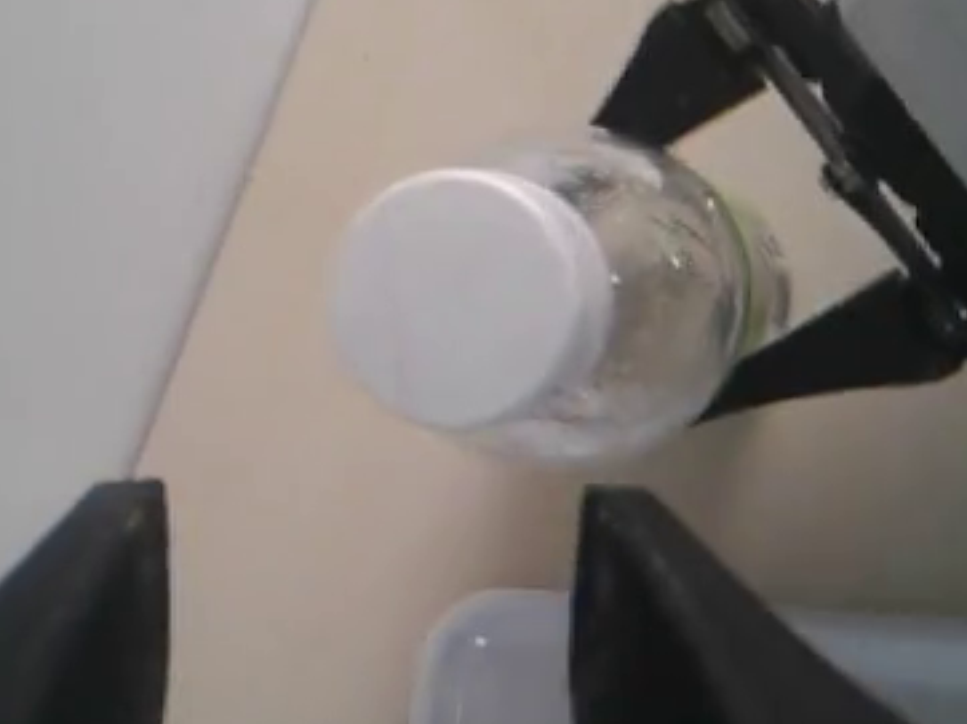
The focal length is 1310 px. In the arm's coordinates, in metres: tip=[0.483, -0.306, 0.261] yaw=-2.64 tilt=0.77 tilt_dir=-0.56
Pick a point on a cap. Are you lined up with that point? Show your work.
Cap: pixel (468, 300)
Going straight down, the gripper lands at: (814, 618)
Gap right in the picture ≈ -0.013 m
Gap up in the picture ≈ 0.040 m
Picture right, in the arm's axes = (cos(yaw), sin(yaw)) = (cos(-2.64), sin(-2.64)) = (-0.877, -0.481)
Picture up, in the arm's axes = (-sin(yaw), cos(yaw)) = (0.481, -0.877)
Move = gap right × picture right + gap up × picture up = -0.013 × (-0.877, -0.481) + 0.040 × (0.481, -0.877) = (0.031, -0.029) m
Goal = tip + move = (0.483, -0.306) + (0.031, -0.029) = (0.514, -0.335) m
Distance to move = √(0.031² + (-0.029)²) = 0.042 m
Lined up (within 0.02 m)? 0.042 ≥ 0.02, so no
